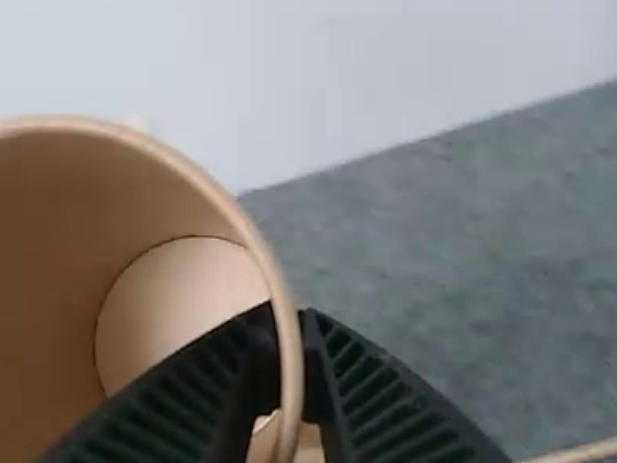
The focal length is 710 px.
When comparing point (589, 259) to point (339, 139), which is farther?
point (339, 139)

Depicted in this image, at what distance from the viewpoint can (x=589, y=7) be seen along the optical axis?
1.656 feet

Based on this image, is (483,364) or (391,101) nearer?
(483,364)

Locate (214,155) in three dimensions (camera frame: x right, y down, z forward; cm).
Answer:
(-6.9, -5.6, 52.7)

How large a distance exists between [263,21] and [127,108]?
0.109m

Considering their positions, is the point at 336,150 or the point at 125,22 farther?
the point at 336,150

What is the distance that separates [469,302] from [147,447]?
14.75 inches

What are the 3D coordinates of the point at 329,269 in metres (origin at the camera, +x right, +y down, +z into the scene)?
(0.015, 0.026, 0.492)

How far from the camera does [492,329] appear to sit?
43.3 centimetres

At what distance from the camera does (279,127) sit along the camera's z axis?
0.520 metres

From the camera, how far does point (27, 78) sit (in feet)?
1.465

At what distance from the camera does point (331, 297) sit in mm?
478

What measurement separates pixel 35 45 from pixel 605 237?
0.372 m

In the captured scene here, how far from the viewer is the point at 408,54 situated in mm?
498

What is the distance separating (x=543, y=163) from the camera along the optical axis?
497mm

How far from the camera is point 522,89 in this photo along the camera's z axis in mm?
548

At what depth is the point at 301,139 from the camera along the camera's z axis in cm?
53.5

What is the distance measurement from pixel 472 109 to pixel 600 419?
0.258m

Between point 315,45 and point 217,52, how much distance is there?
0.216ft

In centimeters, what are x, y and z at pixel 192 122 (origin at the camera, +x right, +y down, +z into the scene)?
(-8.1, -7.7, 50.1)

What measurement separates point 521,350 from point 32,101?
1.118ft
